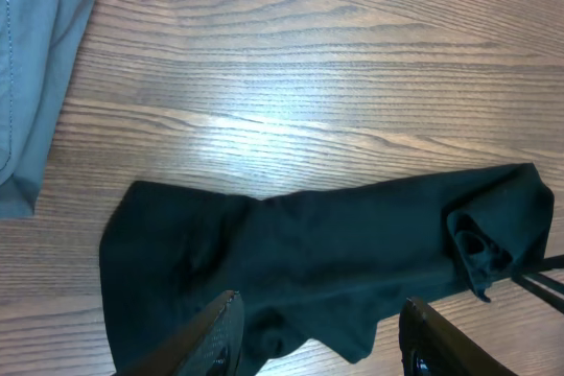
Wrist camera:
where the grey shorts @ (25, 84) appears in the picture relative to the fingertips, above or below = Above.
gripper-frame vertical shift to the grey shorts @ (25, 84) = 0.04 m up.
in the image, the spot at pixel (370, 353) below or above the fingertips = Below.
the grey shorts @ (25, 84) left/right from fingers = 0.17 m to the left.
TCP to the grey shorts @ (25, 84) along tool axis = 0.13 m.
